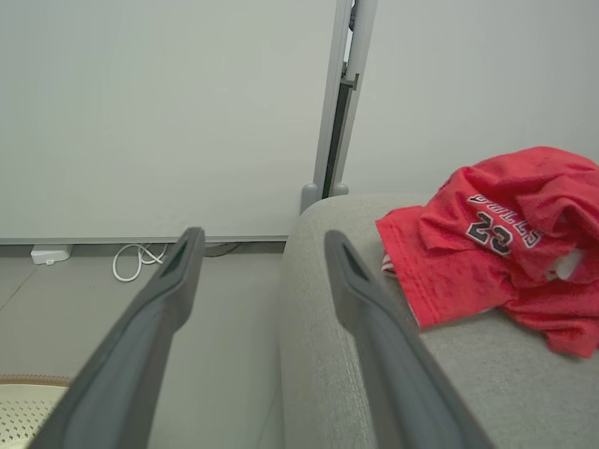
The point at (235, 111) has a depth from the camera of 64.5 cm.
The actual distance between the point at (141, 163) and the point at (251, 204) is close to 28.0 cm.
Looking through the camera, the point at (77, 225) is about 72.6 cm away.
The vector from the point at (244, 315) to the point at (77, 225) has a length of 49.1 cm.
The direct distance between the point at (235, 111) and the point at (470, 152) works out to 57.7 cm.
